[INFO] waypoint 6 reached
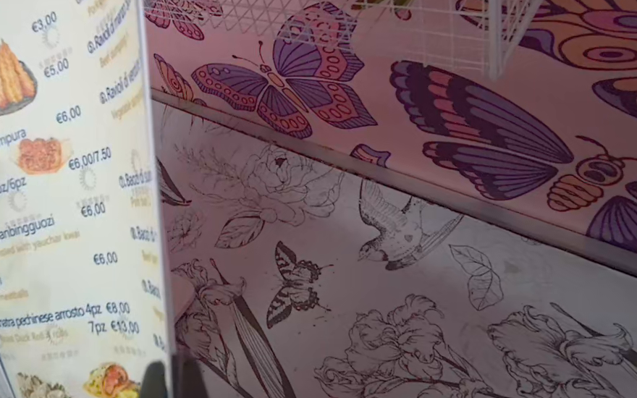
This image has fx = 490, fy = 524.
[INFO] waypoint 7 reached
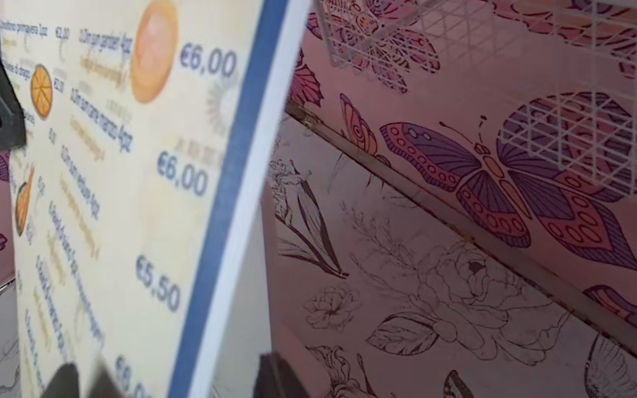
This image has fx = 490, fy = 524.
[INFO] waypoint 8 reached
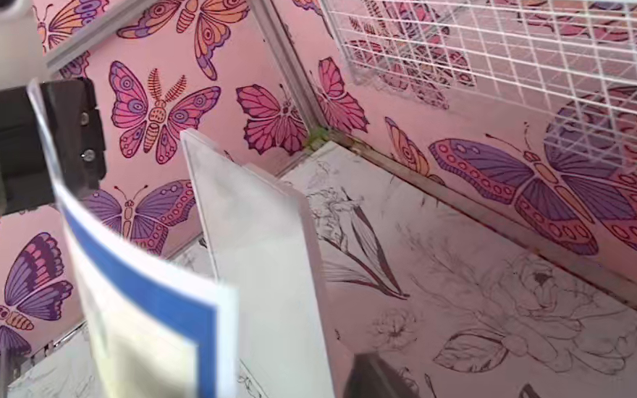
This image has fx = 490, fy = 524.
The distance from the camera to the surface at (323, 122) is 100.6 cm.
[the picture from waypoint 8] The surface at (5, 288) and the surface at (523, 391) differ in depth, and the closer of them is the surface at (523, 391).
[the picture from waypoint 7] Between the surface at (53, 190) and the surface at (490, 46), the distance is 45.1 cm.
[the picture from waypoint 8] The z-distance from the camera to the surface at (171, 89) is 84.8 cm.
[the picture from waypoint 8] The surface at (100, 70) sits 76.4 cm from the camera.
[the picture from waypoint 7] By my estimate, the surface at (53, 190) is 14.2 cm from the camera.
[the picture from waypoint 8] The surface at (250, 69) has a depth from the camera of 91.8 cm.
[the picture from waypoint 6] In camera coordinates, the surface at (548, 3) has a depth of 42.4 cm.
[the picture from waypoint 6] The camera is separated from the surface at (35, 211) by 14.7 cm.
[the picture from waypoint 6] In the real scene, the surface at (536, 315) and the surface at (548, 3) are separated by 26.1 cm, point to point.
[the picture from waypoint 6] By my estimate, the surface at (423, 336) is 54.0 cm from the camera.
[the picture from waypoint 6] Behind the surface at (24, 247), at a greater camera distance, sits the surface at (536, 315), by 38.6 cm.
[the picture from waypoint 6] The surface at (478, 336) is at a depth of 53.5 cm.
